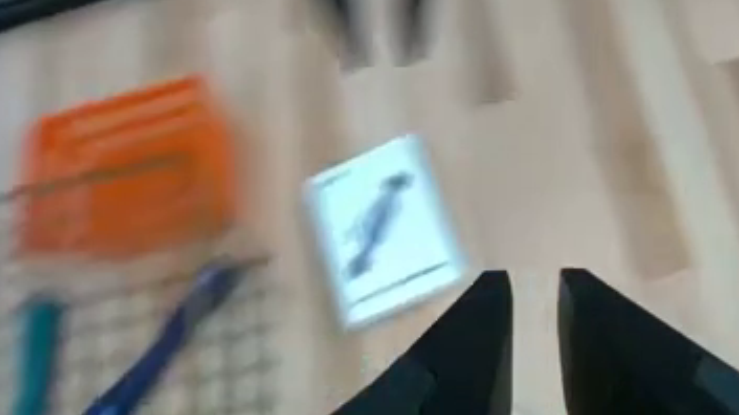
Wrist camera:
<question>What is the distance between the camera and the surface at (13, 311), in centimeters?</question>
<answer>Approximately 58.0 centimetres.</answer>
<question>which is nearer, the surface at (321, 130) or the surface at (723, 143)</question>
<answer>The surface at (723, 143).</answer>
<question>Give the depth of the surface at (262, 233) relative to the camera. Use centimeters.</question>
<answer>Approximately 52.3 centimetres.</answer>
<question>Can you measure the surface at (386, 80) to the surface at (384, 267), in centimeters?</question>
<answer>Approximately 15.4 centimetres.</answer>
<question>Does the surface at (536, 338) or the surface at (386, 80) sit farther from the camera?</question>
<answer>The surface at (386, 80).</answer>
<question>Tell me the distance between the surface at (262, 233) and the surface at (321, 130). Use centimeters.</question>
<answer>Approximately 8.9 centimetres.</answer>
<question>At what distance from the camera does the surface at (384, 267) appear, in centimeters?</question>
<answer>Approximately 46.2 centimetres.</answer>
